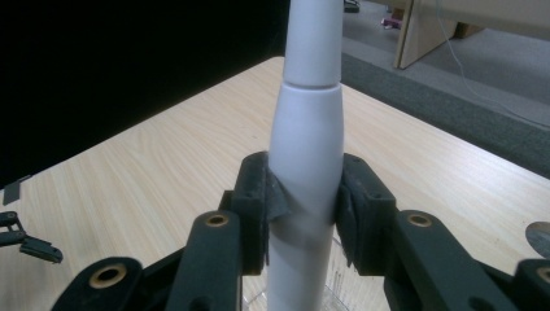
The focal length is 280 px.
<question>The point at x=433, y=193 or the point at x=92, y=96: which one is nearer the camera?
A: the point at x=433, y=193
B: the point at x=92, y=96</question>
<answer>A</answer>
<question>What's farther from the viewpoint: the toothbrush seen at x=306, y=130 or the point at x=446, y=130?
A: the toothbrush seen at x=306, y=130
B: the point at x=446, y=130</question>
<answer>B</answer>
<question>please estimate depth for the point at x=287, y=288
A: 11.2 centimeters
B: 19.4 centimeters
C: 6.5 centimeters</question>
<answer>A</answer>
<question>Using depth, how far is the point at x=92, y=96 from the toothbrush seen at x=306, y=130?
A: 163.2 centimeters
B: 64.0 centimeters
C: 102.2 centimeters
D: 40.0 centimeters</question>
<answer>B</answer>
<question>Check which of the point at x=251, y=26 and the point at x=484, y=172 is farther from the camera.
A: the point at x=251, y=26
B: the point at x=484, y=172</question>
<answer>A</answer>
<question>How far does the camera sit from the point at x=219, y=180?
A: 27.2 centimeters
B: 39.4 centimeters
C: 18.7 centimeters</question>
<answer>B</answer>
